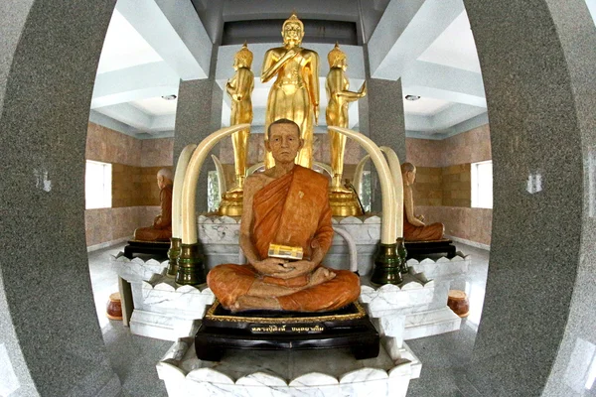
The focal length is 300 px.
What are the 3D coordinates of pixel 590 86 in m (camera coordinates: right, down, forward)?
(1.50, -0.57, 1.56)

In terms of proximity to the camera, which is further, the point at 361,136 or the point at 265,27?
the point at 265,27

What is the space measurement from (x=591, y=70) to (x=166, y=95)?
7.48 metres

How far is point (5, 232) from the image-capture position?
1.51m

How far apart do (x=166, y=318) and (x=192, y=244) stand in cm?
101

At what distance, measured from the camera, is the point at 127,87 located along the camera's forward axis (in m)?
6.02

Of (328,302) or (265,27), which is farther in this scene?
(265,27)

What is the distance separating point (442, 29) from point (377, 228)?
3460 millimetres

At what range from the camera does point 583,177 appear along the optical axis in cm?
149

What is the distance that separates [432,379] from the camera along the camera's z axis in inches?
85.0

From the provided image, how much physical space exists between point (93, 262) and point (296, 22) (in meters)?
6.03

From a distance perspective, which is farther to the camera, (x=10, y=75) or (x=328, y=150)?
(x=328, y=150)

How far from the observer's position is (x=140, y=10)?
3881 mm

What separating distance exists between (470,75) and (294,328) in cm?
666

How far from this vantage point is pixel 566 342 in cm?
153

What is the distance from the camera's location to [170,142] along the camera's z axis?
9.48 metres

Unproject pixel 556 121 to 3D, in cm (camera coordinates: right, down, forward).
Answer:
(137, -41, 161)

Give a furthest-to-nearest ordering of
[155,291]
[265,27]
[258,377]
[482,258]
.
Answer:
[482,258], [265,27], [155,291], [258,377]

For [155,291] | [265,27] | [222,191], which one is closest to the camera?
[155,291]

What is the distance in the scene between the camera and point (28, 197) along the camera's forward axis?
1645mm

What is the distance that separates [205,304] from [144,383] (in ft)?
2.25

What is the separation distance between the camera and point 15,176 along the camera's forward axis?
1569 mm

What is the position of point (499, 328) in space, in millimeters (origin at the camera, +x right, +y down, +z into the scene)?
(1276, 823, 1925)
